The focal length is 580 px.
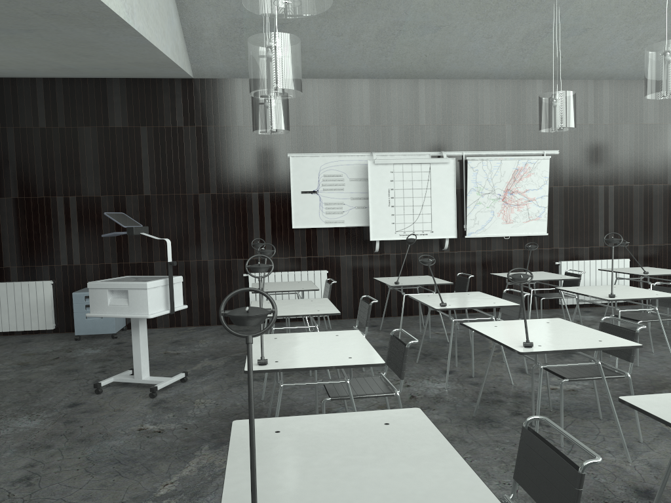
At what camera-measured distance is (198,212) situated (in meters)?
7.62

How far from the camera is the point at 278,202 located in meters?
7.75

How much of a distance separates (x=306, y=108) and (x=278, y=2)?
5.44m

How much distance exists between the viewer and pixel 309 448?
1853mm

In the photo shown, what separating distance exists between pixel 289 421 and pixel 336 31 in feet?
18.7

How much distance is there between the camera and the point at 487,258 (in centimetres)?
817

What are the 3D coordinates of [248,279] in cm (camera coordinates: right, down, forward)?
(-116, 38, 776)

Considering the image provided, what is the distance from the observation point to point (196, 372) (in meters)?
5.34

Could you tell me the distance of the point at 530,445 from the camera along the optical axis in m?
1.90

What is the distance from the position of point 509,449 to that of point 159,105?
608 centimetres

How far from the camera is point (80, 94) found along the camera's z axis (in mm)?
7388

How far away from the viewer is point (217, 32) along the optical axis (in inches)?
263

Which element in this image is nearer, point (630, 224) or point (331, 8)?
point (331, 8)

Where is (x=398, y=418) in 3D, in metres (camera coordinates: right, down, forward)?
(0.23, 0.60, 2.10)

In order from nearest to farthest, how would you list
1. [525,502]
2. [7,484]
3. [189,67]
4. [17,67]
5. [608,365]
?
[525,502]
[7,484]
[608,365]
[17,67]
[189,67]

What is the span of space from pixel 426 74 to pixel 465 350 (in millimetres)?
3899

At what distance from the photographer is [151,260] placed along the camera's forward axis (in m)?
7.58

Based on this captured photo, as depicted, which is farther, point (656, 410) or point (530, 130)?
point (530, 130)

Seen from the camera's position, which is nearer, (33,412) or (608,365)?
(608,365)

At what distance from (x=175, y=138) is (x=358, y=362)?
18.1 ft

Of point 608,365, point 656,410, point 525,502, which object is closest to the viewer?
point 656,410

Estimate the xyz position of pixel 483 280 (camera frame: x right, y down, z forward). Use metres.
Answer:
(2.08, 0.41, 8.18)

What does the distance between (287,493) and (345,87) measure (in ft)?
22.6
